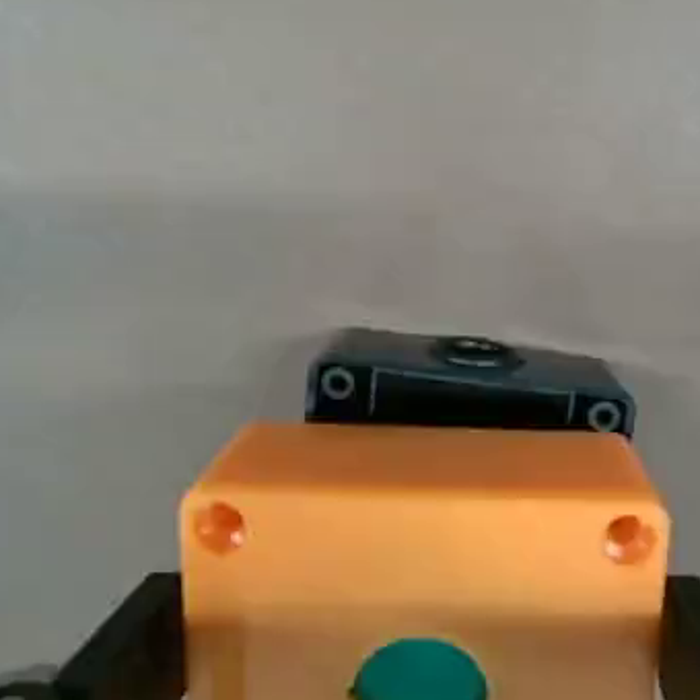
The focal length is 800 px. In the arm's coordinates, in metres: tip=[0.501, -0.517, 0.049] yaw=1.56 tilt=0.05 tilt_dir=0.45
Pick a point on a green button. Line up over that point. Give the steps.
Green button: pixel (418, 692)
Where the gripper would land: (430, 587)
Gap right in the picture: about 0.000 m
Gap up in the picture: about -0.004 m
Picture right, in the arm's axes = (cos(yaw), sin(yaw)) = (cos(1.56), sin(1.56)) = (0.011, 1.000)
Picture up, in the arm's axes = (-sin(yaw), cos(yaw)) = (-1.000, 0.011)
Move = gap right * picture right + gap up * picture up = 0.000 * (0.011, 1.000) + (-0.004) * (-1.000, 0.011) = (0.004, 0.000) m
New position = tip + move = (0.501, -0.517) + (0.004, 0.000) = (0.505, -0.517) m
Length of the move = sqrt(0.004^2 + 0.000^2) = 0.004 m
Already lined up (within 0.02 m)? 0.004 < 0.02, so yes
